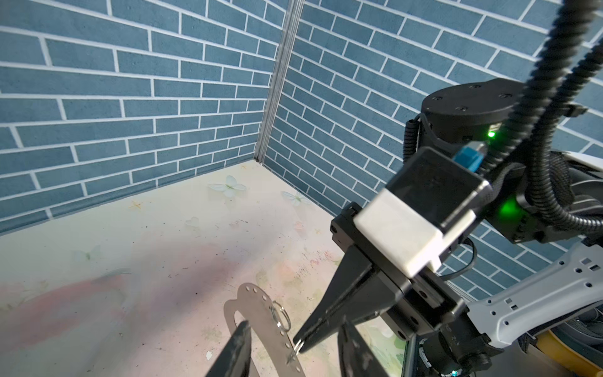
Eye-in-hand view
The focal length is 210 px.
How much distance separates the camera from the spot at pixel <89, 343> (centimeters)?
I'd estimate 30.9 centimeters.
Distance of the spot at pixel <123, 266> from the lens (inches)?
The depth is 15.9 inches.
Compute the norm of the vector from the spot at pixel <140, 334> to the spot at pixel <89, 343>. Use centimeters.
The distance is about 6.2 centimeters.
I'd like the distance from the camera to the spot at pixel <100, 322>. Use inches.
Roughly 13.0 inches.
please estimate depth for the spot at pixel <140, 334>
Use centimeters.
Around 33.7 centimeters.
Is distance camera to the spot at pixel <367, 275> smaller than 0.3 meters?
yes
